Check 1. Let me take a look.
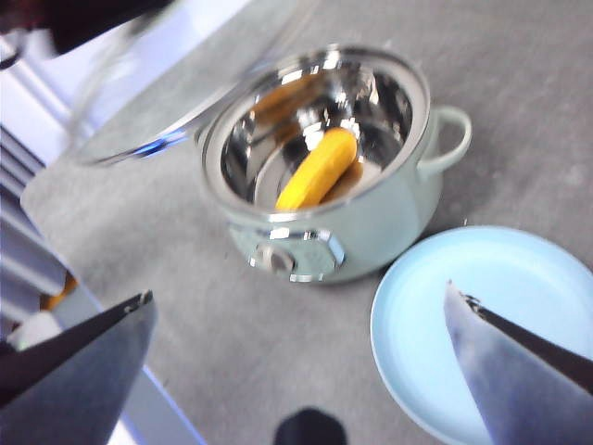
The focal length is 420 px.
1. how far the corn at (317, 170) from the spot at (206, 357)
24.0 centimetres
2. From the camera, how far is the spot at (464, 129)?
37.7 centimetres
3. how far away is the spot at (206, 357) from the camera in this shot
46.4 centimetres
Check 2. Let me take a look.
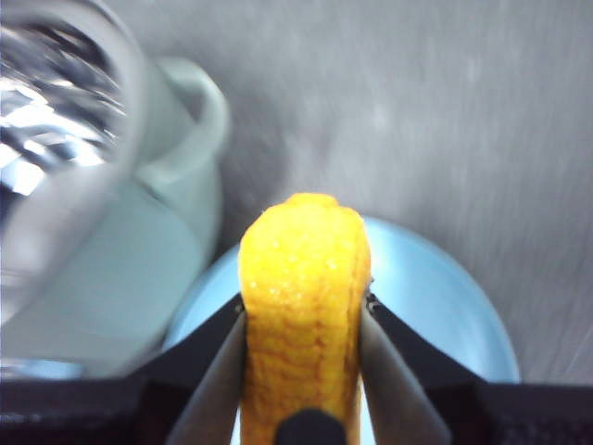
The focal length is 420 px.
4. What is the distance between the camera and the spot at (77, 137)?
31.1 centimetres
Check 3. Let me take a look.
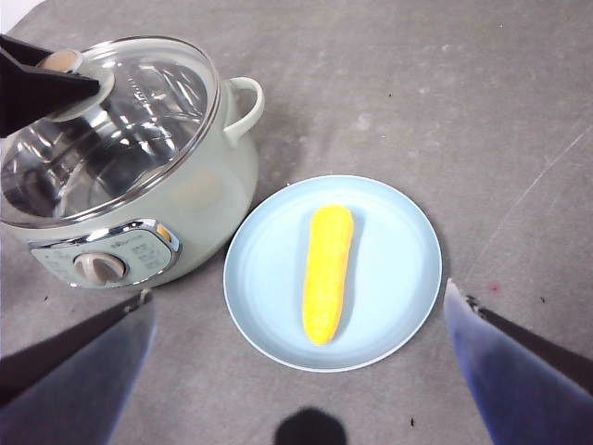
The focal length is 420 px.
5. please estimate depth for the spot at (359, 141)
50.1 centimetres
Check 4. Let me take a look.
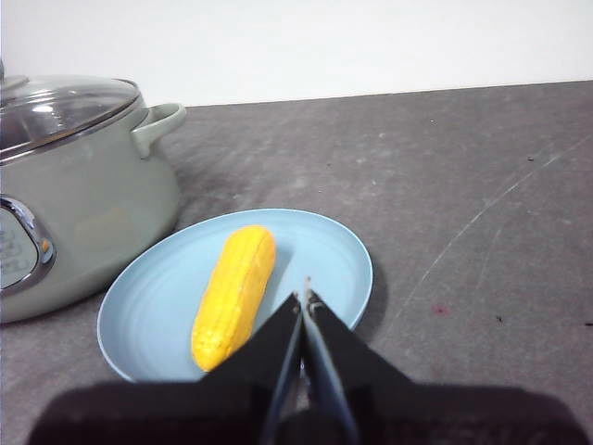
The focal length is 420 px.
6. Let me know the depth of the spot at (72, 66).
87.8 centimetres
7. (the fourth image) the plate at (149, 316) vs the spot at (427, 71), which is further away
the spot at (427, 71)
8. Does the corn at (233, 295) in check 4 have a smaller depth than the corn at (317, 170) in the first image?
yes
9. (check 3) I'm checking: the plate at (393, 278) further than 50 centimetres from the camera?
no
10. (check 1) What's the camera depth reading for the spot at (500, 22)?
64.4 centimetres
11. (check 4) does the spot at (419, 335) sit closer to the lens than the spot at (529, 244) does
yes
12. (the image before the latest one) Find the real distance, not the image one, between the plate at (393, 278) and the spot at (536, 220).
14.8 centimetres
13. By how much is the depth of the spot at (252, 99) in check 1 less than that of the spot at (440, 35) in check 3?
8.5 centimetres
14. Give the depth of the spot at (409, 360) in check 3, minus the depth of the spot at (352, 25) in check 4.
-35.1 centimetres
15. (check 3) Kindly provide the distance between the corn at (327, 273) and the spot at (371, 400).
10.8 centimetres
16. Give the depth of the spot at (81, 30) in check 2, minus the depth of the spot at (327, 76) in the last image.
-51.6 centimetres
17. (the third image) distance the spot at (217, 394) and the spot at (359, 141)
31.5 centimetres
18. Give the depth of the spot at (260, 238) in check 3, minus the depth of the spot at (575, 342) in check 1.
7.9 centimetres
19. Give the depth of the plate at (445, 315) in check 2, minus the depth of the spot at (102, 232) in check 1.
-37.7 centimetres
